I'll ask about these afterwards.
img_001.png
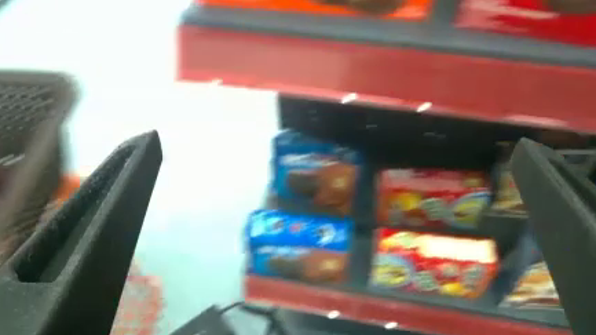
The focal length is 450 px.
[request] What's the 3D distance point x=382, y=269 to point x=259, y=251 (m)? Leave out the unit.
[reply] 0.163
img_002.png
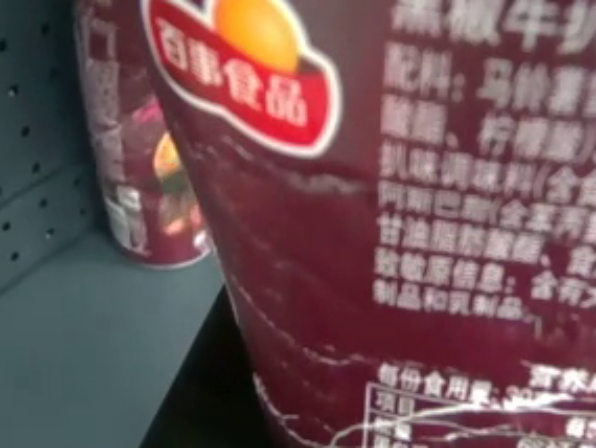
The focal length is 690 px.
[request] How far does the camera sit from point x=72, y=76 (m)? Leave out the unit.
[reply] 0.379
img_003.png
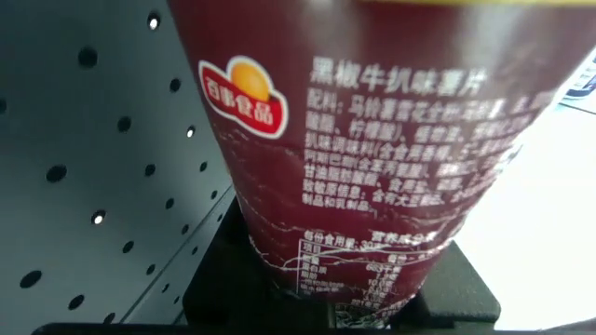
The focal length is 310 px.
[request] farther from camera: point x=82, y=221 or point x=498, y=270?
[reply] point x=498, y=270
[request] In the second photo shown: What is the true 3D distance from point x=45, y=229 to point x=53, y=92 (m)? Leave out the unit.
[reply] 0.085
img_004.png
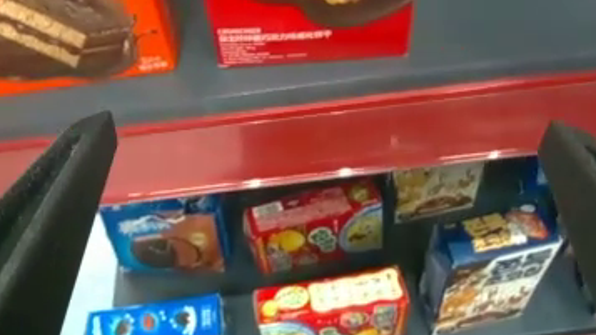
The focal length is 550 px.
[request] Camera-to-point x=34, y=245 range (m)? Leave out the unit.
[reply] 0.087
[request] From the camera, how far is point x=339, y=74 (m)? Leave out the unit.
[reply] 0.270
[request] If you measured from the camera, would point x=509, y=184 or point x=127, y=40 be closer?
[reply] point x=127, y=40
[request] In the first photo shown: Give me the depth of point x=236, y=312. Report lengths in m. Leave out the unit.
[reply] 1.081
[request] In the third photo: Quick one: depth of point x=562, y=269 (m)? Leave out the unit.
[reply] 0.234
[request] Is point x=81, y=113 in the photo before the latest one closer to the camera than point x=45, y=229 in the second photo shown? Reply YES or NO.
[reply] YES
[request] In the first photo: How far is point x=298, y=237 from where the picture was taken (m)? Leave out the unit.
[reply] 0.574
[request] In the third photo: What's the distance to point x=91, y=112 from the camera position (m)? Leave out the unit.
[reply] 0.089
